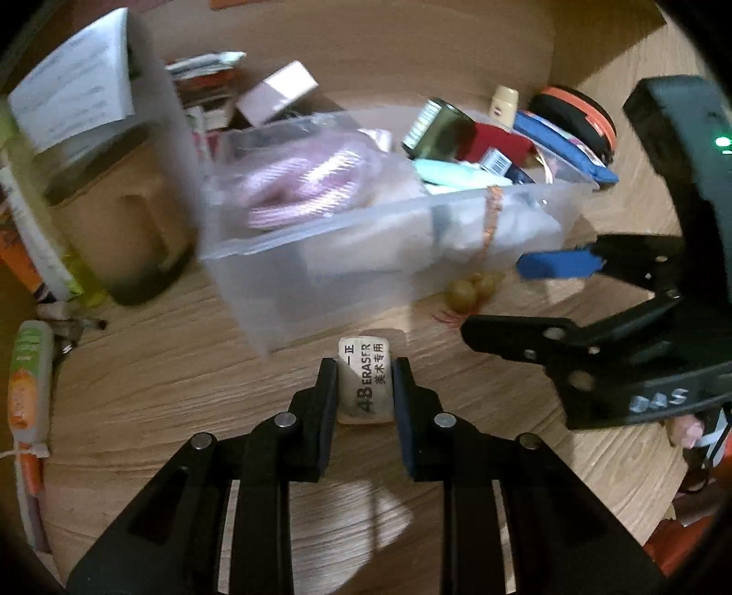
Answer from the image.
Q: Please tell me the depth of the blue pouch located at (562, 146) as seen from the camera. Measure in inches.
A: Its depth is about 10.5 in.
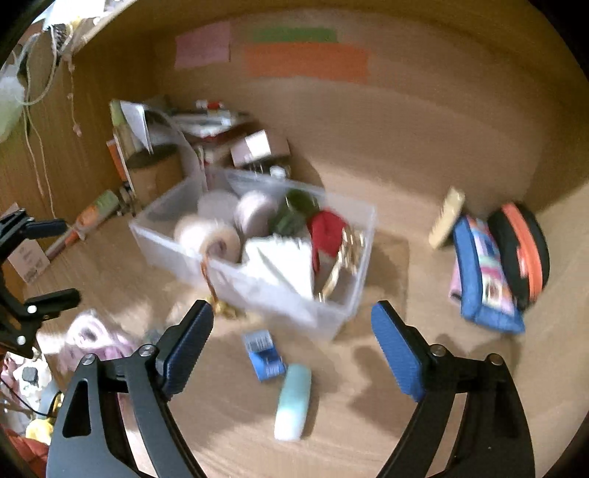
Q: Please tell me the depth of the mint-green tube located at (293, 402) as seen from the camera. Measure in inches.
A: Its depth is about 6.2 in.
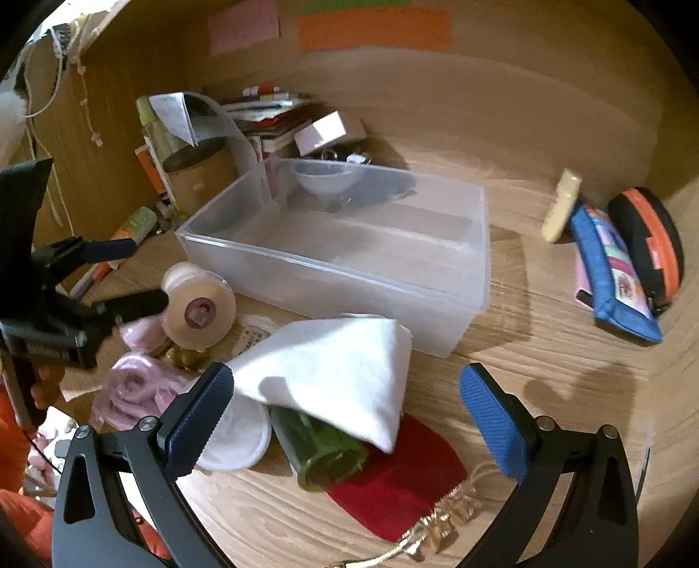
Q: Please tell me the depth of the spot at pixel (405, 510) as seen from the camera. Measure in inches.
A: Its depth is about 4.7 in.
